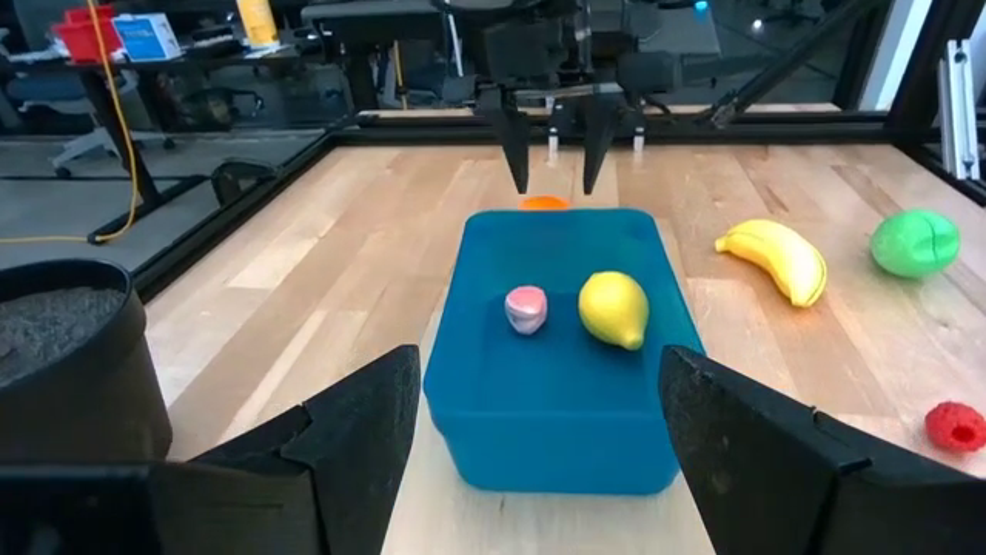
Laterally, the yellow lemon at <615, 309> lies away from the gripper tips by 0.061 metres to the right.
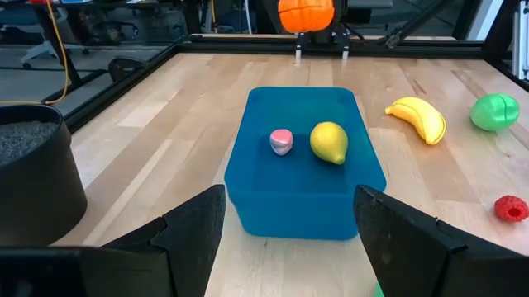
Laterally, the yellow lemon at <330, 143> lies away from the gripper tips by 0.060 metres to the right.
